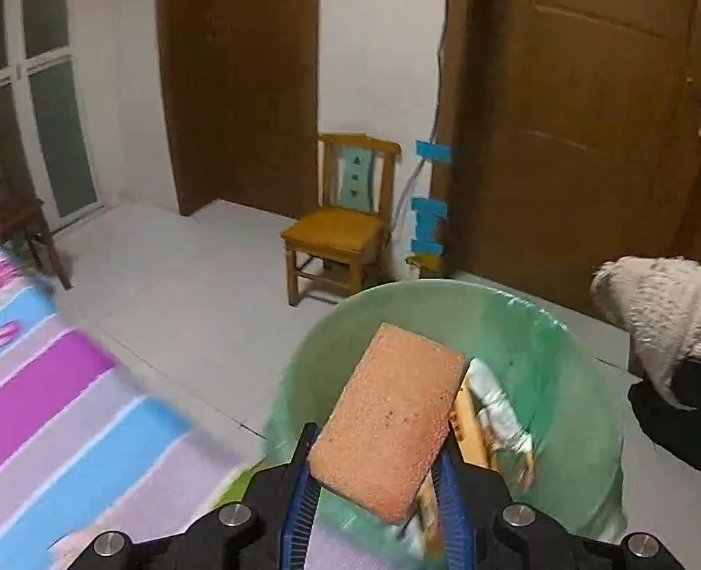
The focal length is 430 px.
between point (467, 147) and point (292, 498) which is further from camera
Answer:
point (467, 147)
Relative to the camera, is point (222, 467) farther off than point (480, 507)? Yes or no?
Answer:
yes
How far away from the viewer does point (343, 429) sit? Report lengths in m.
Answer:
0.093
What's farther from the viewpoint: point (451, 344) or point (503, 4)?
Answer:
point (503, 4)
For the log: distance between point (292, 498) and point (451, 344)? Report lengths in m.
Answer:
0.315
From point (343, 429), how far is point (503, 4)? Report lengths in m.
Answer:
1.438
